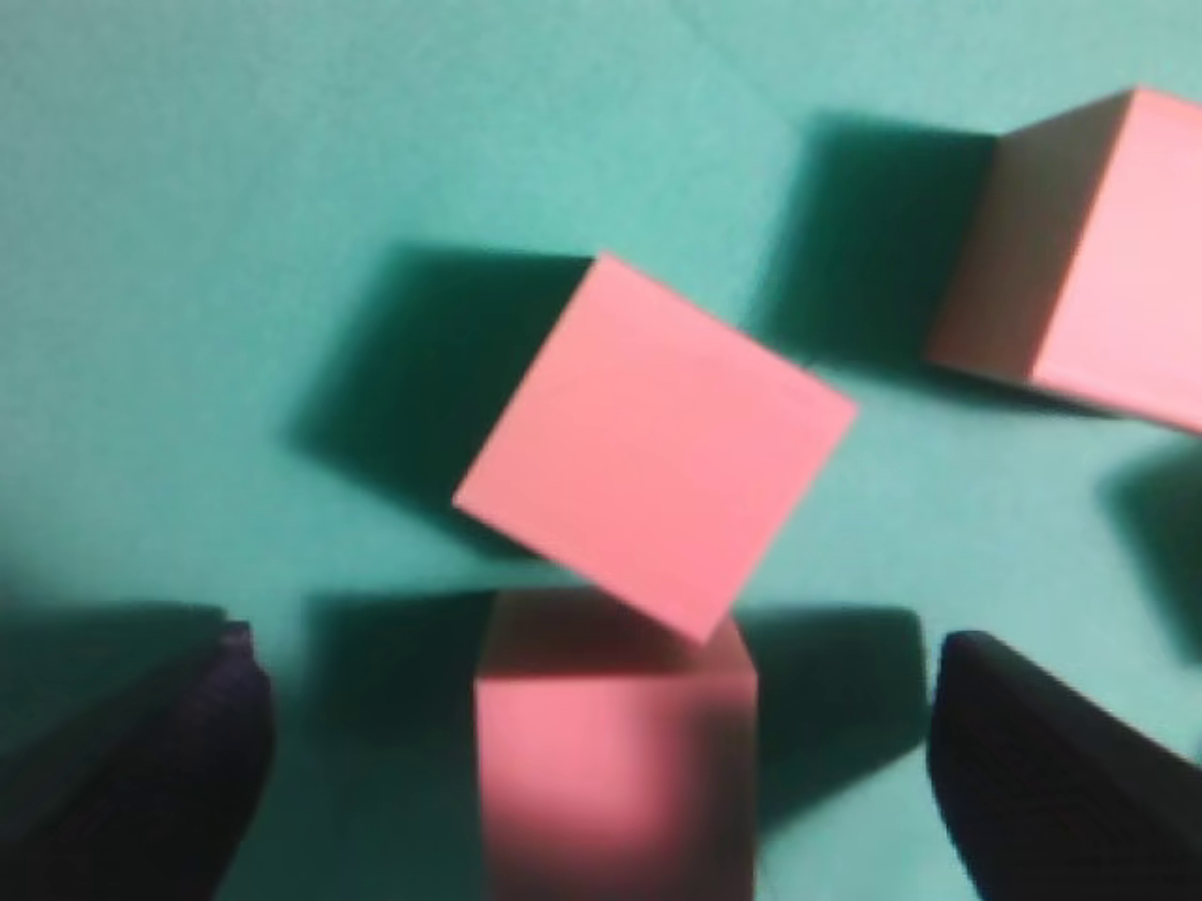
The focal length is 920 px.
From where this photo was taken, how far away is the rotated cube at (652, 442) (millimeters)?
Depth: 95 mm.
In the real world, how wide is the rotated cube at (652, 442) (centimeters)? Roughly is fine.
3 cm, roughly.
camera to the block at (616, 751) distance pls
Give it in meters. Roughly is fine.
The camera is 0.10 m from the block at (616, 751).
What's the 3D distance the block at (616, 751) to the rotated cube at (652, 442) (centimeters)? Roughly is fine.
approx 3 cm
